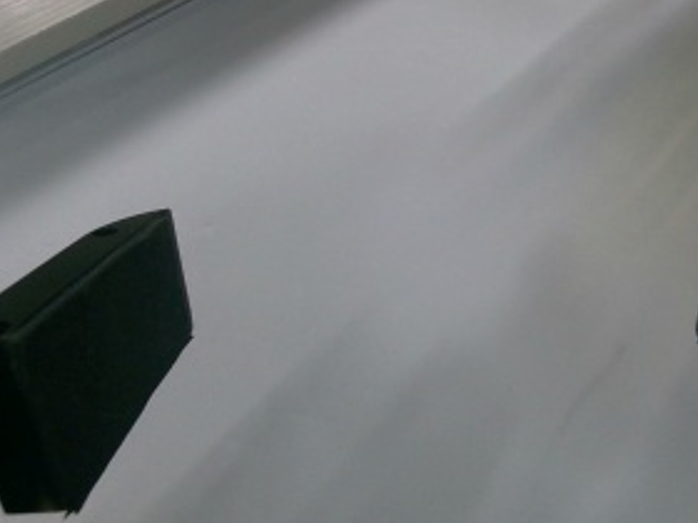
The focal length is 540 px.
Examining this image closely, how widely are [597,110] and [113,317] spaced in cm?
15.8

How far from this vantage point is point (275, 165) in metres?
0.168

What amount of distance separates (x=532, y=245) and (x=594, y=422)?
0.050 m

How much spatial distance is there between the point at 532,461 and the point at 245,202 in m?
0.104

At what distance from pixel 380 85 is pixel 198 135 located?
0.062 metres

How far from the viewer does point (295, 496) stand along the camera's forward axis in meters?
0.121

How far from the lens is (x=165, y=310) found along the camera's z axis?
0.091m

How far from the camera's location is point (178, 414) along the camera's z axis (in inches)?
5.21

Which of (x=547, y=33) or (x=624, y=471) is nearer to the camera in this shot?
(x=624, y=471)

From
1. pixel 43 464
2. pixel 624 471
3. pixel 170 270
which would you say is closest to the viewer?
pixel 43 464

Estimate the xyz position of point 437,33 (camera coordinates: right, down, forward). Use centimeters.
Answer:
(3.3, -8.4, 19.4)

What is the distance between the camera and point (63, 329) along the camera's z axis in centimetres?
7.0

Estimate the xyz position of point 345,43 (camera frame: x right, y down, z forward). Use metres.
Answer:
(-0.001, -0.079, 0.194)

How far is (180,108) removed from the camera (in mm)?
183

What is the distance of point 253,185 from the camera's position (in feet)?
0.540

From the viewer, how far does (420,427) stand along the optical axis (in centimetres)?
12.6

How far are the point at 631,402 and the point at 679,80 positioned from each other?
11.9 cm

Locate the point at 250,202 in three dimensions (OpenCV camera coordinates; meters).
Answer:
(-0.028, -0.017, 0.162)

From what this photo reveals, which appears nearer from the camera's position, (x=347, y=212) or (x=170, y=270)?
(x=170, y=270)

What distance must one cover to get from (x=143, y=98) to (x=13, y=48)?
40 millimetres

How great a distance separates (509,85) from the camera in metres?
0.179

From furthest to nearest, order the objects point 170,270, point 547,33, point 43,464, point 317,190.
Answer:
point 547,33, point 317,190, point 170,270, point 43,464
